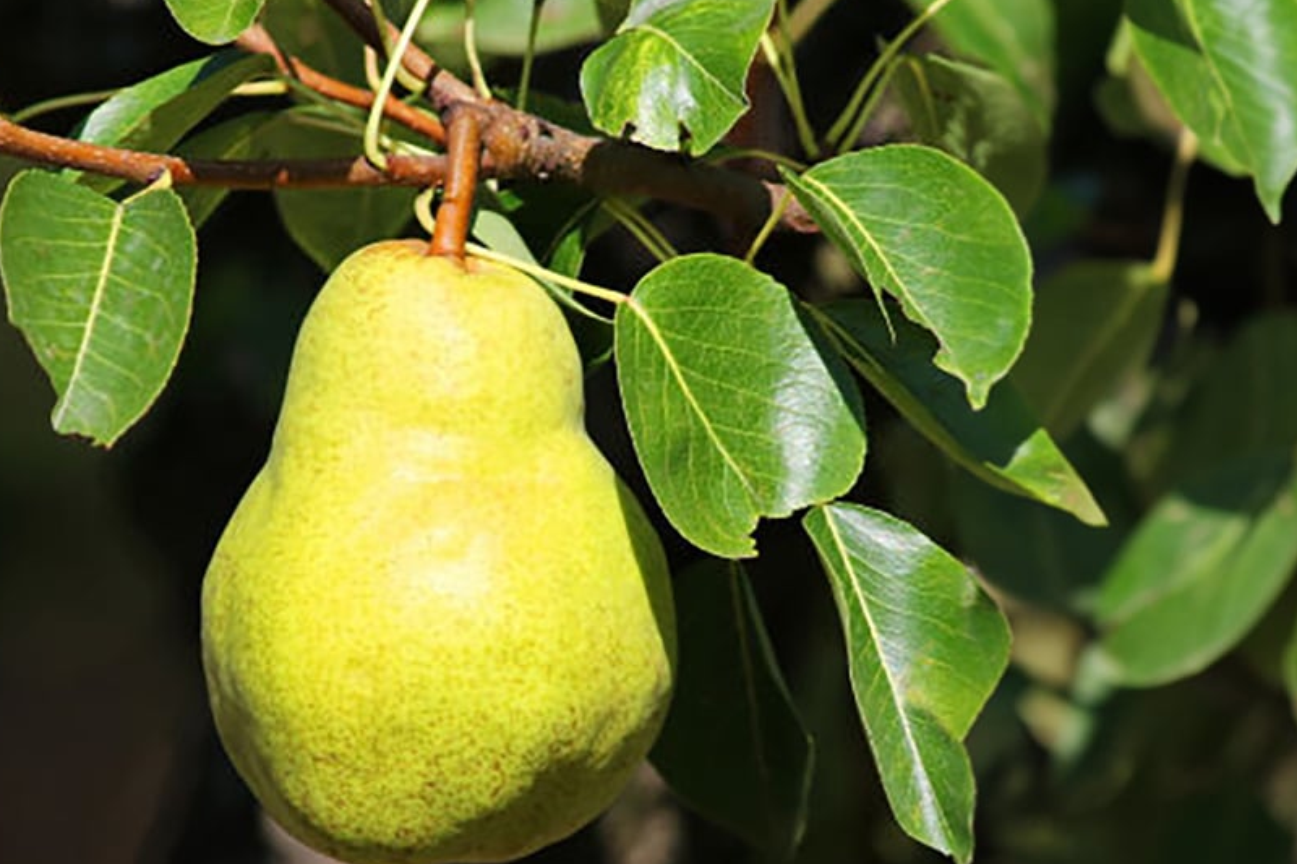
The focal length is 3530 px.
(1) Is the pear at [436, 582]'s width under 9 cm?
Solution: yes
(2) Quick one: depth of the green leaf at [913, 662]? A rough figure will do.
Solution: 54 cm
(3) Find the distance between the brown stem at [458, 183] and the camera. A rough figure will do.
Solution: 56 cm
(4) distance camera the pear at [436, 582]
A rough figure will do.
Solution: 53 cm
